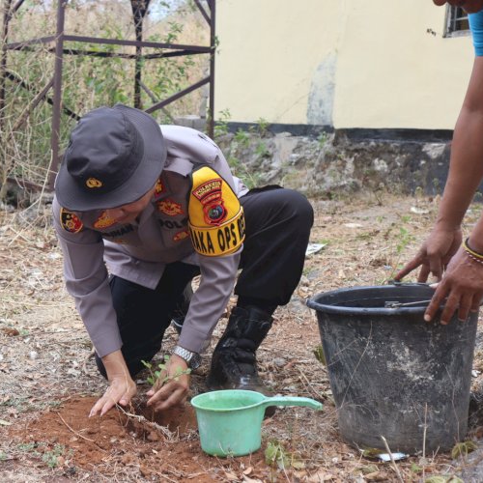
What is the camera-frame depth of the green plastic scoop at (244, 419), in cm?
227.7
